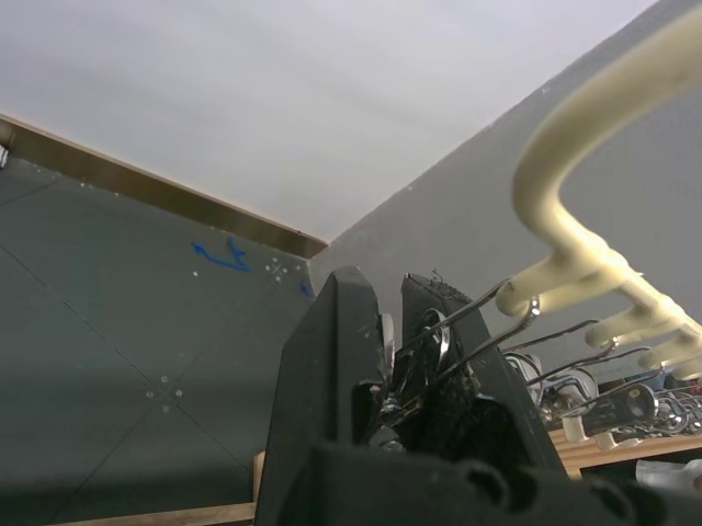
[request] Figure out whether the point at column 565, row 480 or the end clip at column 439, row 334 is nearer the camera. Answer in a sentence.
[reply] I'd say the point at column 565, row 480.
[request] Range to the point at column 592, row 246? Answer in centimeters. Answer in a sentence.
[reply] The camera is 8.6 centimeters from the point at column 592, row 246.
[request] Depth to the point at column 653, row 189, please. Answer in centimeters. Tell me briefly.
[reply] Roughly 75.1 centimeters from the viewpoint.
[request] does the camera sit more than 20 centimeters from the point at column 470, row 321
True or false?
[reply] False
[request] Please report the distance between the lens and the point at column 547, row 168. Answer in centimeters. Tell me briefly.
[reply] Depth: 8.3 centimeters.
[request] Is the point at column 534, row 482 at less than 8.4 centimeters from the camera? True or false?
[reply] True
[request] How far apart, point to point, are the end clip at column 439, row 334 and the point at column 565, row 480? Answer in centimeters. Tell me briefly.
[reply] approx 3.0 centimeters
